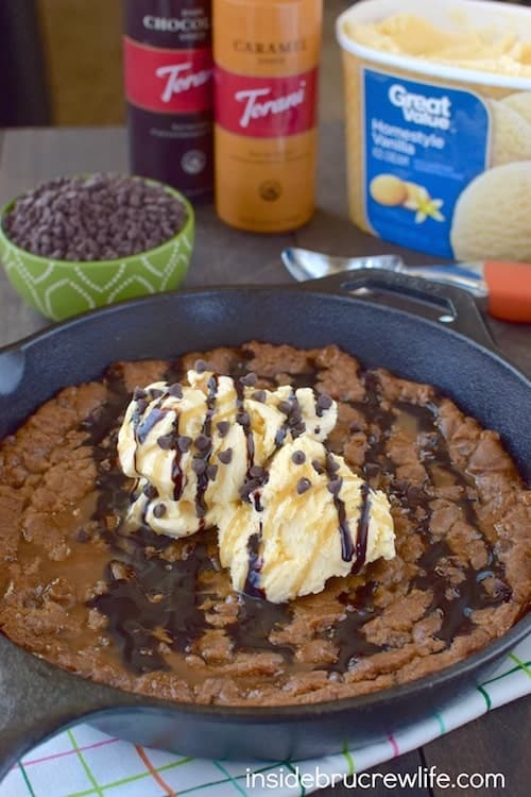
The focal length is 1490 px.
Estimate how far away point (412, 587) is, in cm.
70.8
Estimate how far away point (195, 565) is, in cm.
71.9
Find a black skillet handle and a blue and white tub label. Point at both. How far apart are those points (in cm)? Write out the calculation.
Black skillet handle: pixel (420, 294), depth ~ 83.6 cm
Blue and white tub label: pixel (418, 158), depth ~ 92.4 cm
Offset in the image plane ~ 9.1 cm
Depth offset = 92.4 - 83.6 = 8.8 cm
Total distance = sqrt(offset in the image plane**2 + depth offset**2) = sqrt(9.1**2 + 8.8**2) = 12.7 cm
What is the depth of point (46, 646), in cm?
67.6
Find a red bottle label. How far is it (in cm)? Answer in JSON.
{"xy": [266, 103], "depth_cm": 93.5}
